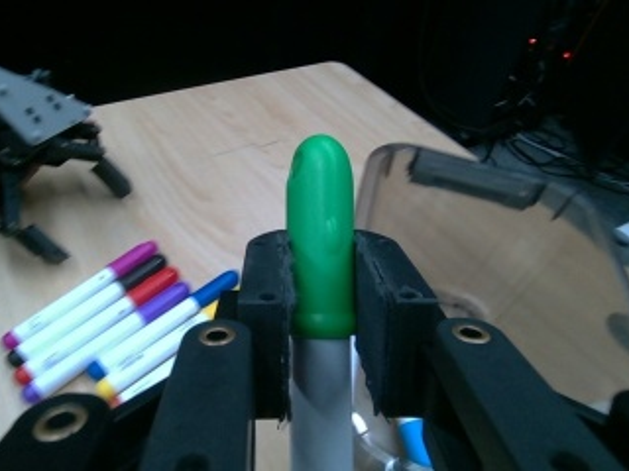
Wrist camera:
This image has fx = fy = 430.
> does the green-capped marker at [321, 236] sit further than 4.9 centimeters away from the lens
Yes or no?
Yes.
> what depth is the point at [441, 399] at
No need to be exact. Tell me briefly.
Roughly 7 centimeters from the viewpoint.
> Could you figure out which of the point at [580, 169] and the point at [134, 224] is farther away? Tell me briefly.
It's the point at [580, 169].
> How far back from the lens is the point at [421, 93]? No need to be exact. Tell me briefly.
167 centimeters or so.
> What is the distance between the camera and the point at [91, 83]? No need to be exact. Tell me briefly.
The depth is 107 centimeters.
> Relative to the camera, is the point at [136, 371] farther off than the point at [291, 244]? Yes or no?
Yes.
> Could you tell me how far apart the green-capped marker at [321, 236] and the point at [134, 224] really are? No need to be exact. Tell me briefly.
Around 34 centimeters, point to point.
